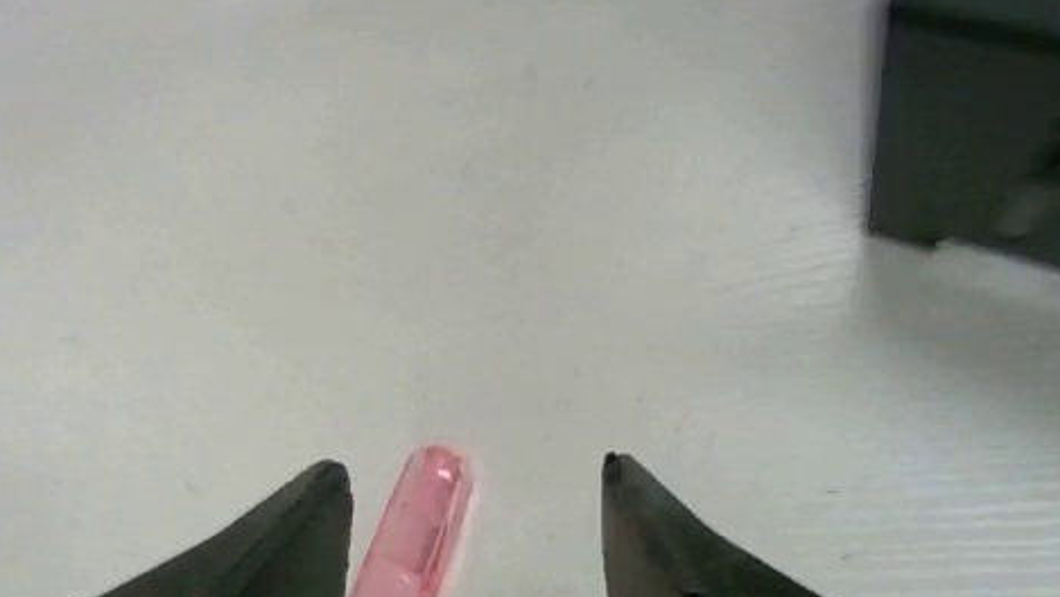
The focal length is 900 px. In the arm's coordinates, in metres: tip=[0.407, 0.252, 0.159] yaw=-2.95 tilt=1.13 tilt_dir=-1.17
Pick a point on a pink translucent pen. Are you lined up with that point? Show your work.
Pink translucent pen: at (407, 557)
Spot straight below the gripper: (663, 506)
Error right in the picture ≈ -0.082 m
Error up in the picture ≈ -0.014 m
Picture right, in the arm's axes = (cos(yaw), sin(yaw)) = (cos(-2.95), sin(-2.95)) = (-0.982, -0.190)
Picture up, in the arm's axes = (-sin(yaw), cos(yaw)) = (0.190, -0.982)
Move = error right * picture right + error up * picture up = -0.082 * (-0.982, -0.190) + (-0.014) * (0.190, -0.982) = (0.078, 0.029) m
Target = tip + move = (0.407, 0.252) + (0.078, 0.029) = (0.485, 0.281) m
Distance to move = sqrt(0.078^2 + 0.029^2) = 0.083 m
Lined up (within 0.02 m)? 0.083 >= 0.02, so no
